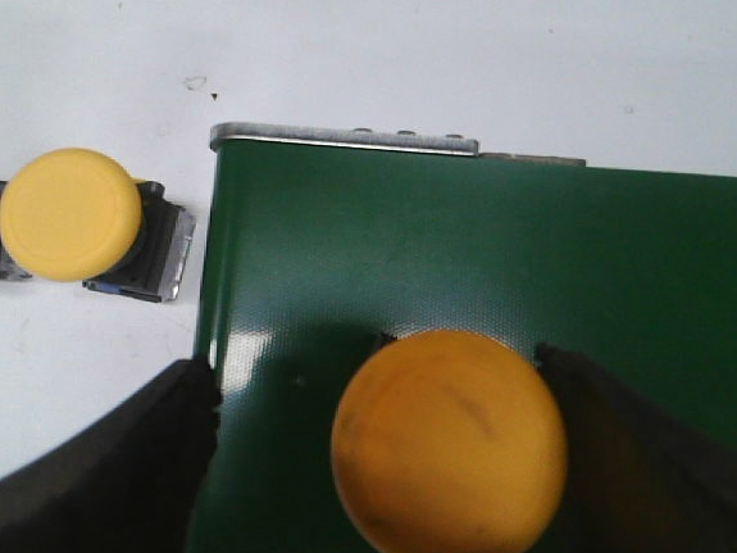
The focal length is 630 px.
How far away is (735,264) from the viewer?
0.601 feet

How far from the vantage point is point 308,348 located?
0.583 ft

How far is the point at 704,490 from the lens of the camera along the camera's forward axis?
7.2cm

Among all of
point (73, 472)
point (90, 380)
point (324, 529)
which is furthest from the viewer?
point (90, 380)

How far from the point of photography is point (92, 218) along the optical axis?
175 millimetres

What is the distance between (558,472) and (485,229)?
90 millimetres

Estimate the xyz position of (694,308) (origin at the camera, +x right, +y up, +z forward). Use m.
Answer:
(0.093, -0.009, 0.182)

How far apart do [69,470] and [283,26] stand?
226mm

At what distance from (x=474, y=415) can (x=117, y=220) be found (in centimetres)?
11.9

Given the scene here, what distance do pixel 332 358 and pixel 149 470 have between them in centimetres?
8.8

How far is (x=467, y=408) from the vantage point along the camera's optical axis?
0.105 meters

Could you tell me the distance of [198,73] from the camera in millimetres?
260

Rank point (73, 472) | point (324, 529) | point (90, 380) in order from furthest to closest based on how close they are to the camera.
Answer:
point (90, 380) > point (324, 529) > point (73, 472)

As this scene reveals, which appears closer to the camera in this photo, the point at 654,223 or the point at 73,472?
the point at 73,472

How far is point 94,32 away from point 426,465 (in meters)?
0.239

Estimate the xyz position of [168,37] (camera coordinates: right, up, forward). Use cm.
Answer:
(-8.4, 10.0, 26.1)

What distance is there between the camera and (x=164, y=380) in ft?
0.345

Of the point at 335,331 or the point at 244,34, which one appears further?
the point at 244,34

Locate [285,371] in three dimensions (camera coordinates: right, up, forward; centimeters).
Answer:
(-2.3, -2.6, 17.7)

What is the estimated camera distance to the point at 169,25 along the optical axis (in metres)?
0.262

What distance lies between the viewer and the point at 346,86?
261 millimetres

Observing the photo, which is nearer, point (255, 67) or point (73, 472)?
point (73, 472)

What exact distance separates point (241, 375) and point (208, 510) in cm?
3.6
